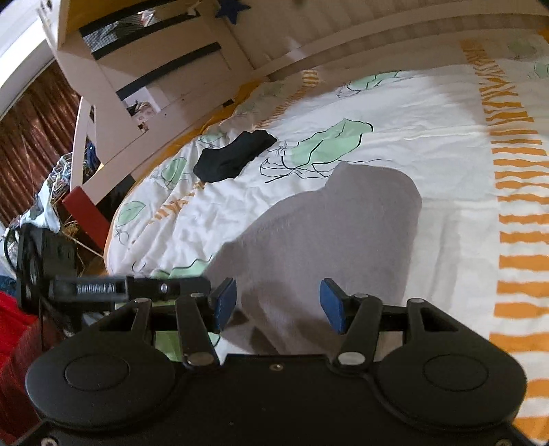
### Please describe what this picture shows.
A black gripper is in front of a large, soft grey item on a white cover with green leaf shapes and orange markings, with a small black cloth lying further back.

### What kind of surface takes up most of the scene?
It is a bed with a patterned cover on it.

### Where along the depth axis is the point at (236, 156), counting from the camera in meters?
0.698 m

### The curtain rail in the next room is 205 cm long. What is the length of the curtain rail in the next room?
The curtain rail in the next room is 205 cm long.

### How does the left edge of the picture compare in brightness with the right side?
The left edge is darker.

